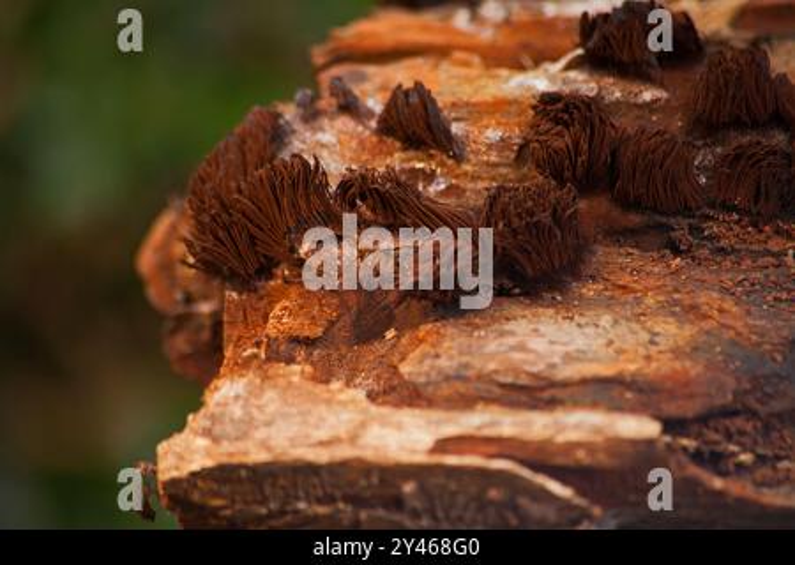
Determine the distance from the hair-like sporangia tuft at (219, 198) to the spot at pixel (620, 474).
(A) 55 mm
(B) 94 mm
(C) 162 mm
A
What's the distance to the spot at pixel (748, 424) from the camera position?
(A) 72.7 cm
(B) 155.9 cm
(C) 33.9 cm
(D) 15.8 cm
D
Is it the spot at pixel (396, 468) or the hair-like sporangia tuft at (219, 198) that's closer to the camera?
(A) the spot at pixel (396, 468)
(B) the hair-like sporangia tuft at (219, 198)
A
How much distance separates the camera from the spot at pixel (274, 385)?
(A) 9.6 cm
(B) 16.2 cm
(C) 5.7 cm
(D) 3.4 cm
B
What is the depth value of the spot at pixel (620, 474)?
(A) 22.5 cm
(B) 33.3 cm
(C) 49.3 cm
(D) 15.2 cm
D
